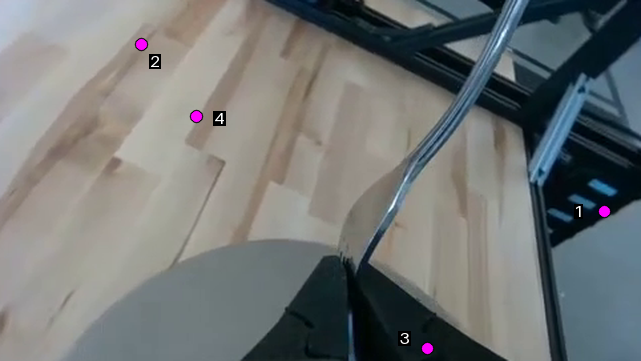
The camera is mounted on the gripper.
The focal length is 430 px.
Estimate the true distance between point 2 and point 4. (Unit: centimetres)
10.5 cm
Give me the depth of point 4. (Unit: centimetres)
42.2 cm
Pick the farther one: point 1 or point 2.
Point 1
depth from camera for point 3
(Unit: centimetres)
6.3 cm
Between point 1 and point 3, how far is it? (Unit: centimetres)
78.0 cm
